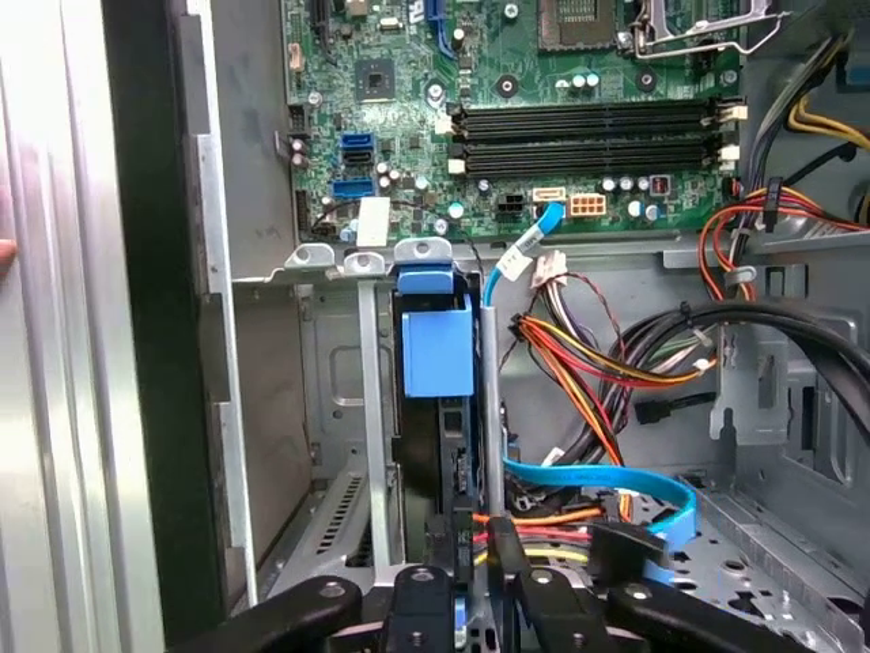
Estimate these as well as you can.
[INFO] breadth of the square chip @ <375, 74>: 2.1 cm
